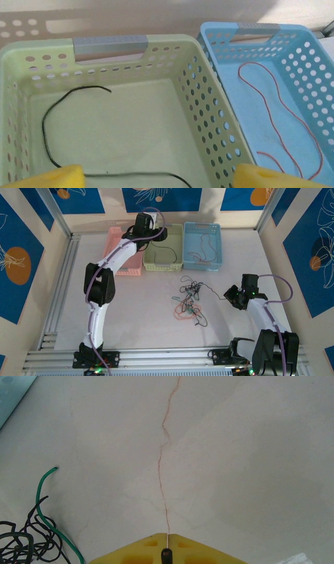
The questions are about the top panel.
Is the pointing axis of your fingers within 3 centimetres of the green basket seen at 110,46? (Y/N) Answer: N.
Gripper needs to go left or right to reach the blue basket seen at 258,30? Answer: Right.
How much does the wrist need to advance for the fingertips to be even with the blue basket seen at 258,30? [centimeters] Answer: ~25.9 centimetres.
